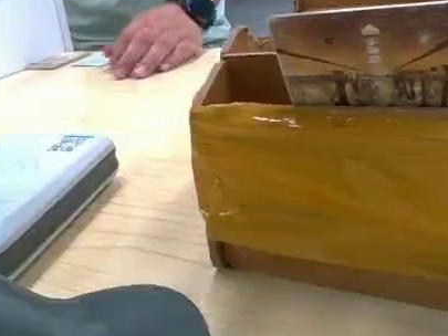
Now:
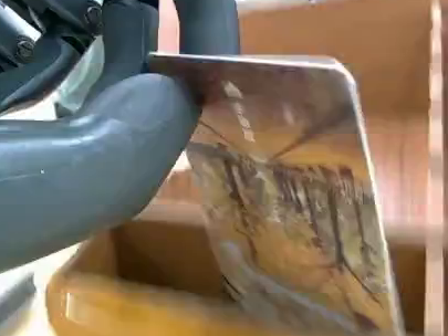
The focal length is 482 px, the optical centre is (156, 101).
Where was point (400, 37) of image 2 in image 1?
out of view
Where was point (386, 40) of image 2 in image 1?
out of view
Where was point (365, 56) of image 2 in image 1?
out of view
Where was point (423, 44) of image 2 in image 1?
out of view
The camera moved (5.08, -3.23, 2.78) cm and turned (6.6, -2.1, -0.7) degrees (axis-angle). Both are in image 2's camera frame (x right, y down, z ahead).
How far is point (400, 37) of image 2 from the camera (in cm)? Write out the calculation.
In image 1: out of view, so can't triangulate
Estimated depth ≈ 22.1 cm
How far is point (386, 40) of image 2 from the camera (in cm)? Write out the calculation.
In image 1: out of view, so can't triangulate
Estimated depth ≈ 22.4 cm
